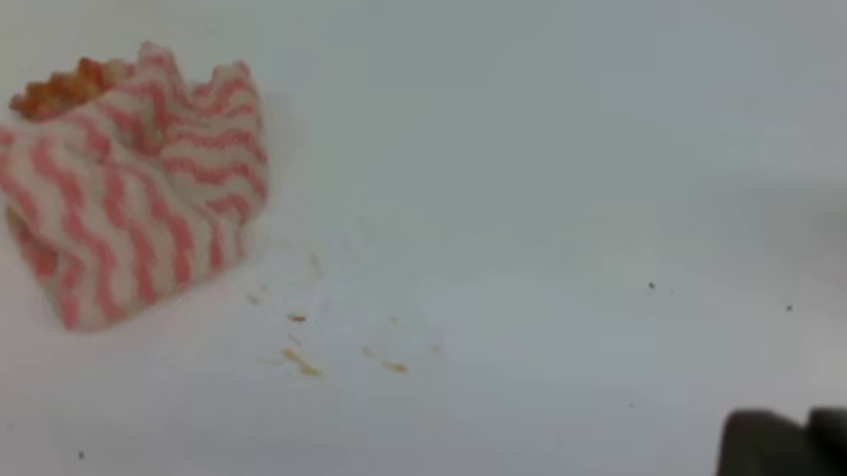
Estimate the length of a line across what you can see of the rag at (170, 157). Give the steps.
Physical size ≈ 9.5 cm
Edge pixels: (13, 231), (260, 115)
Size in the image = sqrt((260 - 13)^2 + (231 - 115)^2) = 273 px
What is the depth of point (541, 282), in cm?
37.3
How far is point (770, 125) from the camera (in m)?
0.470
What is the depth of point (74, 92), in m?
0.387
